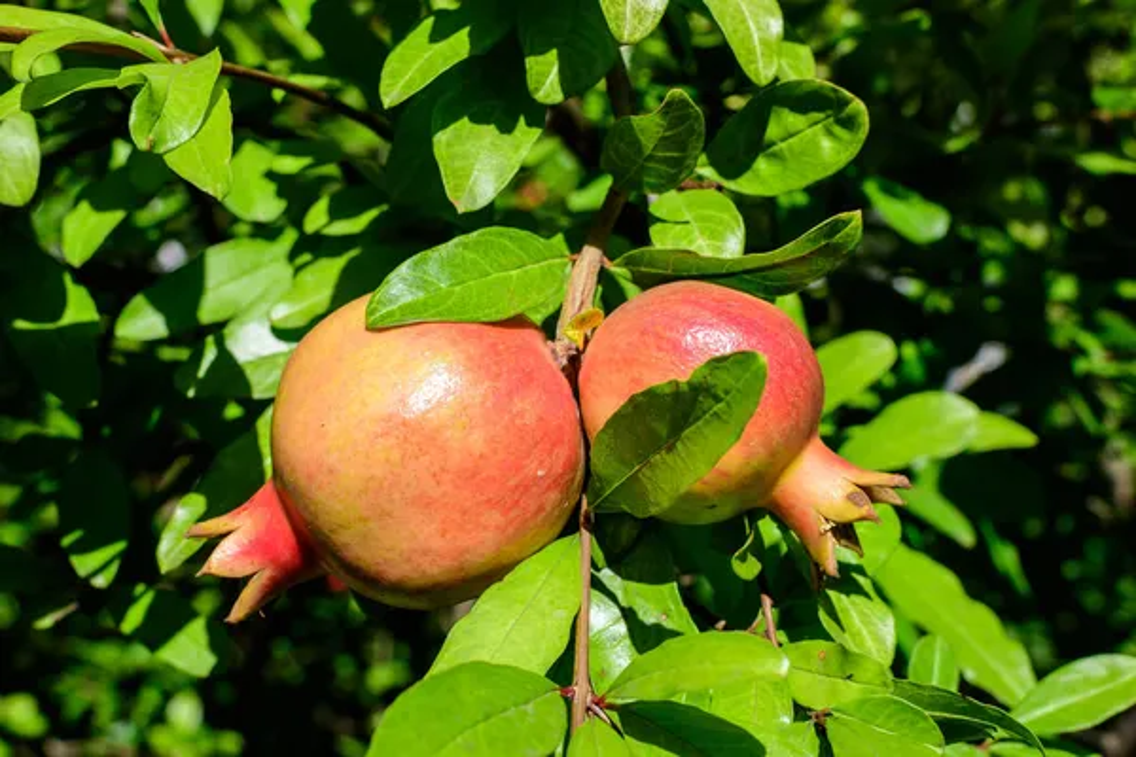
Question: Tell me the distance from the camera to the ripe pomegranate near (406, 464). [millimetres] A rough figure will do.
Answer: 327 mm.

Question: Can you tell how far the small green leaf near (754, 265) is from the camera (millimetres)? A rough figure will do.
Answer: 357 mm.

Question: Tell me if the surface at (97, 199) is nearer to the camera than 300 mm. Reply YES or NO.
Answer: NO.

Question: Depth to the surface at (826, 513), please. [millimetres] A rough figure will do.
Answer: 349 mm.

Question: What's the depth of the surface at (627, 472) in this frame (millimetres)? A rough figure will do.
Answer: 335 mm.

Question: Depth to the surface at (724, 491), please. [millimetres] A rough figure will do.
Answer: 343 mm.

